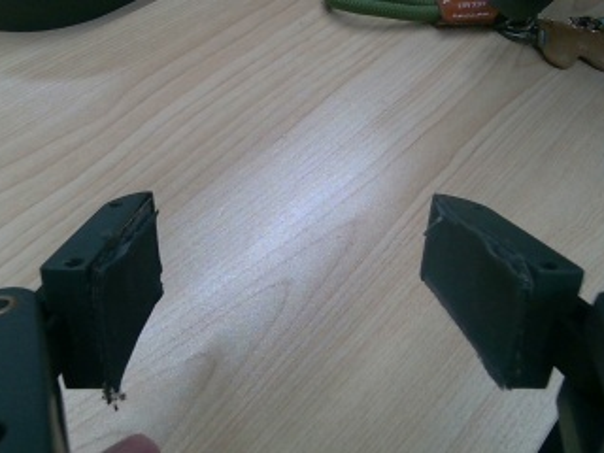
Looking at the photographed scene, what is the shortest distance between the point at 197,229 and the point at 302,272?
0.156ft

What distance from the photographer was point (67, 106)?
0.19 meters

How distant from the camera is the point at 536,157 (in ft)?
0.68

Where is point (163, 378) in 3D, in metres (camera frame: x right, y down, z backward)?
(-0.050, 0.054, -0.142)

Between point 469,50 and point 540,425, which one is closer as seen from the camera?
point 540,425

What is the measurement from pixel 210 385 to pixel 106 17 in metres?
0.21

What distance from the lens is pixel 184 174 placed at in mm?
181

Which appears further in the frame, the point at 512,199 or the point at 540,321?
the point at 512,199

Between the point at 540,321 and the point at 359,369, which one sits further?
the point at 359,369

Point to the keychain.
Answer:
[478,10]

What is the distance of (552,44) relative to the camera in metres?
0.24

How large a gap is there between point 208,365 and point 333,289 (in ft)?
0.18

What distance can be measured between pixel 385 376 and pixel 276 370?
1.57 inches

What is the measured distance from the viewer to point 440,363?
15.6 cm

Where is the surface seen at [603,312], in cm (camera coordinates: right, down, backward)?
(4.8, 1.4, -7.0)

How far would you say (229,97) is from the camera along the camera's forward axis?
20.4cm

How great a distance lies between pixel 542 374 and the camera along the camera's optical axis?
8.1 centimetres

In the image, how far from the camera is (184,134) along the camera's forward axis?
0.626ft
